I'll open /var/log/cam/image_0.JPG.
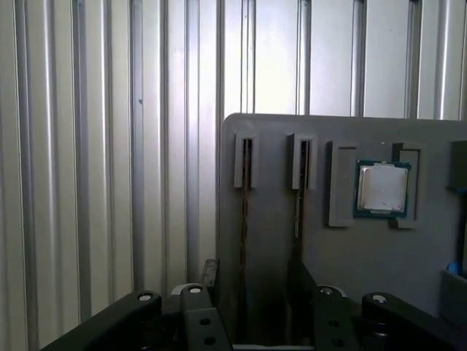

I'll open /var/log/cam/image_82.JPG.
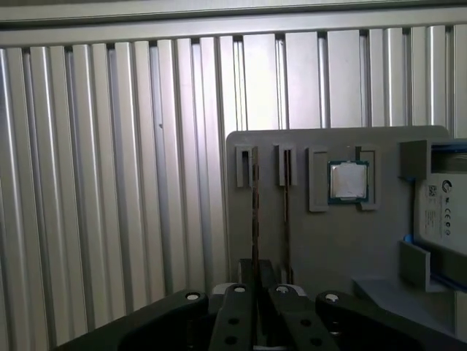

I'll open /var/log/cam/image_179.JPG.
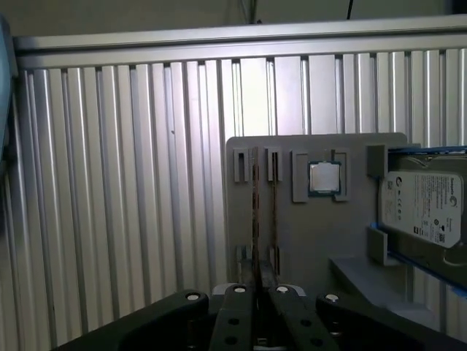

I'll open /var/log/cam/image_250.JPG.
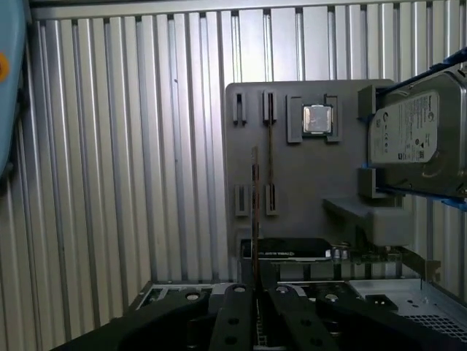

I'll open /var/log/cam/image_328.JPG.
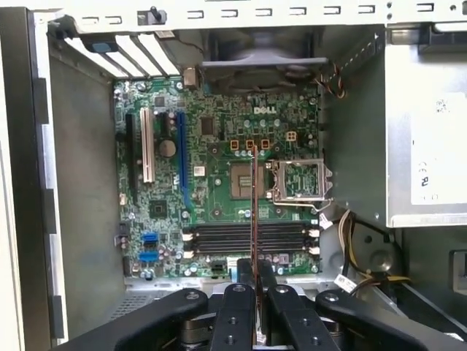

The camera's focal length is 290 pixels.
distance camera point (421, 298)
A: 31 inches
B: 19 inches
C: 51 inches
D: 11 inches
D

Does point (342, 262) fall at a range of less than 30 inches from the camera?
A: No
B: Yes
B

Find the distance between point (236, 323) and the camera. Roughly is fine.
4 inches

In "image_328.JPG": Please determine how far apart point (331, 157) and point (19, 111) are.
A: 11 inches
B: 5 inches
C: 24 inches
A

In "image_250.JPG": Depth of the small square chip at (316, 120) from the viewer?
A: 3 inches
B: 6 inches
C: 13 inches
C

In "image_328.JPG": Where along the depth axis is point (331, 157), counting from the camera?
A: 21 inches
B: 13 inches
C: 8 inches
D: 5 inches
B

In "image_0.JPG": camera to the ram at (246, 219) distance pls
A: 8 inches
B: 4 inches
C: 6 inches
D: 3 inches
A

